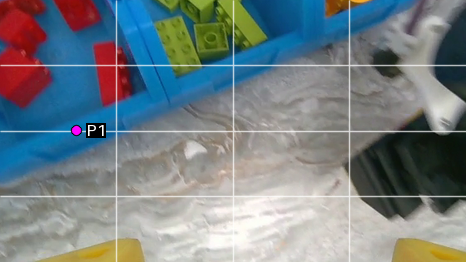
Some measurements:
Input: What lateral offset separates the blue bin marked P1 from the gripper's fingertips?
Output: Left 15.4 cm
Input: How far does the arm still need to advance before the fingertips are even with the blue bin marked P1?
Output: Around 16.6 cm
